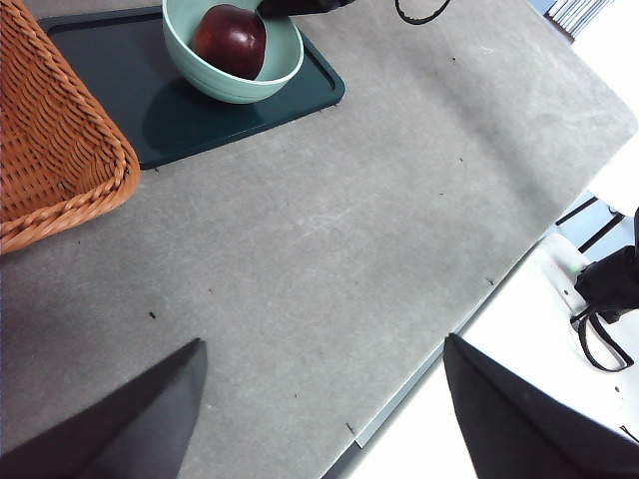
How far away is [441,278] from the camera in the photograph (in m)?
0.435

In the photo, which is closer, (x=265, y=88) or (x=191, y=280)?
(x=191, y=280)

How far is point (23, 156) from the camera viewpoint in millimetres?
320

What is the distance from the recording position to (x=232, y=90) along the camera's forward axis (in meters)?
0.373

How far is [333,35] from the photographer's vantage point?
1.832 feet

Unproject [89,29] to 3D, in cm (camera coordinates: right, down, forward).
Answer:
(-21.0, -18.7, 40.3)

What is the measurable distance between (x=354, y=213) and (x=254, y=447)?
223 millimetres

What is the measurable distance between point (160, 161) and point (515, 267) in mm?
374

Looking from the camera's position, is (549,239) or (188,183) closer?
(188,183)

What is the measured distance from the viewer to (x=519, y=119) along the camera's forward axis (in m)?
0.646

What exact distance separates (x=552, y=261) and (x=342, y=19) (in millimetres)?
394

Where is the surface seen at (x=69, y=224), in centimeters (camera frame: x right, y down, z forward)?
(-14.4, -0.9, 25.6)

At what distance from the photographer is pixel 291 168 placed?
426 millimetres

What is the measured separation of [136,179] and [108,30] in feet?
0.692

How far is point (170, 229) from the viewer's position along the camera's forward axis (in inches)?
13.58

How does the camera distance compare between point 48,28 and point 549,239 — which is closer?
point 48,28

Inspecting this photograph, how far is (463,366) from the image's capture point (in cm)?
10.4
